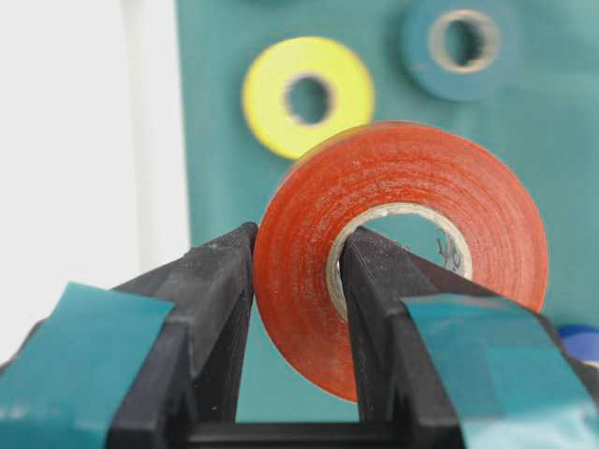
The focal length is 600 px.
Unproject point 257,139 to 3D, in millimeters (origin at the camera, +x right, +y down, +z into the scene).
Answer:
(-23, -52, 390)

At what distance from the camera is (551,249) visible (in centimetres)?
39.7

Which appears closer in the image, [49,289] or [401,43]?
[49,289]

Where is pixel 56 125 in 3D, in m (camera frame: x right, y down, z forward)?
(-0.155, -0.062, 0.390)

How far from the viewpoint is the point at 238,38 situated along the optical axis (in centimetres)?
38.2

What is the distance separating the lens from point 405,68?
1.258ft

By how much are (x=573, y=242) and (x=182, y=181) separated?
0.258m

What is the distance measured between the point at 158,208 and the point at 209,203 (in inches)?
1.32

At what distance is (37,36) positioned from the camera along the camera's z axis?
0.383 m

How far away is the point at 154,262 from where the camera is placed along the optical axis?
0.141 m

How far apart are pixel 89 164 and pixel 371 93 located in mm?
190

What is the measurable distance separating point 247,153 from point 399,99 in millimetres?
105

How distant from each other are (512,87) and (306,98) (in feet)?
0.438

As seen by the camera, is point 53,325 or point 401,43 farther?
point 401,43

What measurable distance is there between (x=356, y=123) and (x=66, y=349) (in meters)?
0.300

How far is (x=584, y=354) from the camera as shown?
0.088m

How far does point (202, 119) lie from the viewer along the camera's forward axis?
0.389 metres

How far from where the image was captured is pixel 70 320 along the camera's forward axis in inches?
3.90

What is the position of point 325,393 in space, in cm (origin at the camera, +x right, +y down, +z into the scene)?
(2.2, 11.9, 40.7)

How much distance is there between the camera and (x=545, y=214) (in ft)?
1.293

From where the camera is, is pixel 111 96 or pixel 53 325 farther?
pixel 111 96
